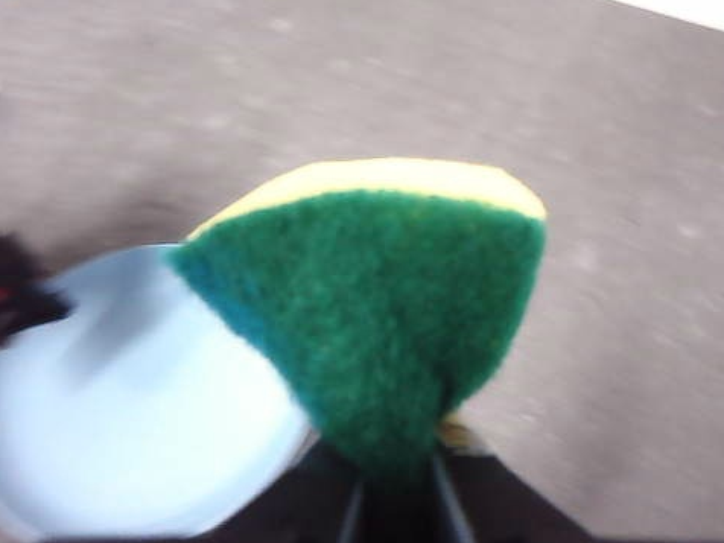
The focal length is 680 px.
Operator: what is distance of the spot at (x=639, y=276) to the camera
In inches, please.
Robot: Approx. 19.2 inches.
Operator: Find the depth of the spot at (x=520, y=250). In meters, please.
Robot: Approx. 0.103 meters.
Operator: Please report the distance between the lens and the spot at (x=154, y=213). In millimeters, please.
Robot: Approx. 523 millimeters.
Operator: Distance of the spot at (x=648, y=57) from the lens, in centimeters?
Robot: Approx. 64.0 centimeters.
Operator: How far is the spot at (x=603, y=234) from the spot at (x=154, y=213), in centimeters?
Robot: Approx. 33.8 centimeters.
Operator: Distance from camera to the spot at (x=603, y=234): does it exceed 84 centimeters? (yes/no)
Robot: No.
